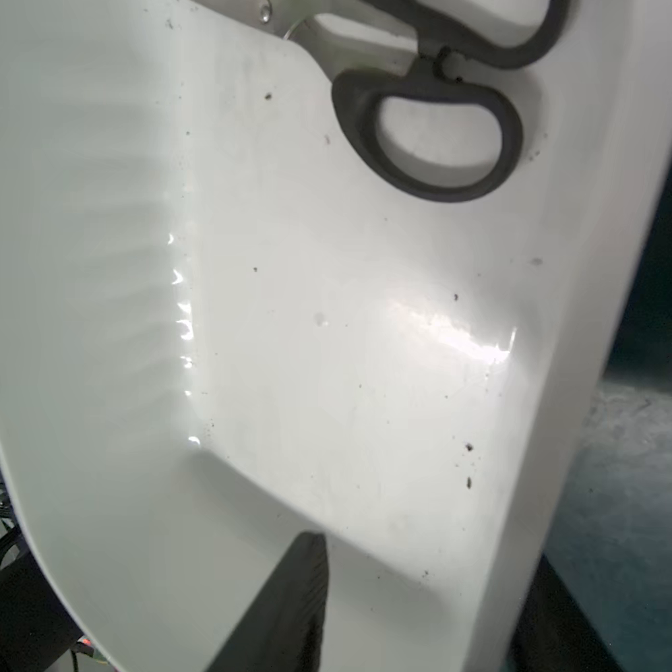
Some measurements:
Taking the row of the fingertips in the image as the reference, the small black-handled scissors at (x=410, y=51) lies above it.
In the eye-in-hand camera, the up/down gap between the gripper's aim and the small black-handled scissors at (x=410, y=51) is 0.091m up.
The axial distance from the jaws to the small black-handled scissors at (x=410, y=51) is 0.063m.
